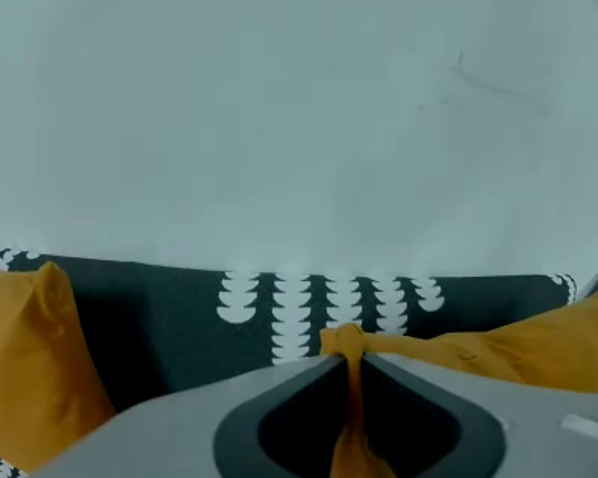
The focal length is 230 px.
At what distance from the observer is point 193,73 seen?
0.245 meters

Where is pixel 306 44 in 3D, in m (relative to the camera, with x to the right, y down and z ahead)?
(-0.004, -0.225, 0.225)

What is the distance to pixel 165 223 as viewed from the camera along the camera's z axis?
12.04 inches

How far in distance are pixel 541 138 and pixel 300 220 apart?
41.4 cm

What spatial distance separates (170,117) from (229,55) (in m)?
0.102

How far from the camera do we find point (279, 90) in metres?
0.246

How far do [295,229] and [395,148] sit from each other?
0.538 feet

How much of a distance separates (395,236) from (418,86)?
20.2 centimetres

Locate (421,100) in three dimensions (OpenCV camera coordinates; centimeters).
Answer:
(14.3, -17.8, 23.3)

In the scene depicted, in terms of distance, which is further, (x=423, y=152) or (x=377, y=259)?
(x=377, y=259)

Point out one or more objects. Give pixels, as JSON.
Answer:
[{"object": "orange cushion", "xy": [365, 474]}]

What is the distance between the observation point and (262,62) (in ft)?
0.776

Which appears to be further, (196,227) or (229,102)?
(196,227)

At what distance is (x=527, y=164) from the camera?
0.242m

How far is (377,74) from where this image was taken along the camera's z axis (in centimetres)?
22.8

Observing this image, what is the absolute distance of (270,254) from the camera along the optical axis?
1.017ft

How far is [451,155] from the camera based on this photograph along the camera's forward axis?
0.254 meters
